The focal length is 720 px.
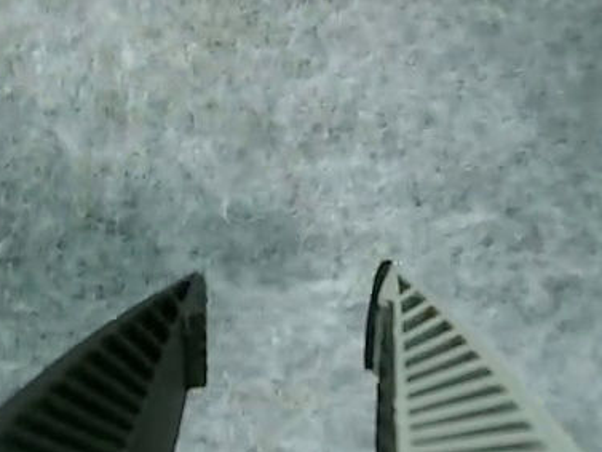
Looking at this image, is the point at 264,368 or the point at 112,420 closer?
the point at 112,420

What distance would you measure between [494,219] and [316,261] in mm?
37

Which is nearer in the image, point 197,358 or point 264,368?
point 197,358

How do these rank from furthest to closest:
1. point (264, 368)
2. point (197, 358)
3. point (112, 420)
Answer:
point (264, 368) > point (197, 358) > point (112, 420)

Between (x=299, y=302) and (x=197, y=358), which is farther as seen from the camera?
(x=299, y=302)

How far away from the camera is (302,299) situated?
0.149 meters

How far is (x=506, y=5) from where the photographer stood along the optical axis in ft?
0.512

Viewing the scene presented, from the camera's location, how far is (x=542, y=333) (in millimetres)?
151

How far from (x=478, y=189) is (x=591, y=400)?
0.047 m

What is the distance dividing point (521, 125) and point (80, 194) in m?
0.093

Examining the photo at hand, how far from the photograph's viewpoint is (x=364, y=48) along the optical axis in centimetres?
15.4

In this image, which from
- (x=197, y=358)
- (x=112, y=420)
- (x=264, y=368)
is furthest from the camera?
(x=264, y=368)

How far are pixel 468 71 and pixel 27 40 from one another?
0.095 meters

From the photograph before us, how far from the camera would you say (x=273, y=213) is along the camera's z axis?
15.0 cm

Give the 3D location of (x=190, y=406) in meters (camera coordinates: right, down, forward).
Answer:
(-0.022, 0.037, 0.147)

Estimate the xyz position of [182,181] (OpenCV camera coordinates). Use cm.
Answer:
(-2.5, -0.9, 15.0)

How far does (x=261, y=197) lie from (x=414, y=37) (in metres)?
0.047

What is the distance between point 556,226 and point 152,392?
0.301 feet

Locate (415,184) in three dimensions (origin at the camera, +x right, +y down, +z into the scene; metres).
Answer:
(0.024, -0.009, 0.152)

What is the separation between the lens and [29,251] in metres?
0.148

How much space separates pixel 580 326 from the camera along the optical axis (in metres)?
0.152

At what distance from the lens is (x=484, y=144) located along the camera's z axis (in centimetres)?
15.3

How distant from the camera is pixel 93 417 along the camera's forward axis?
0.094m
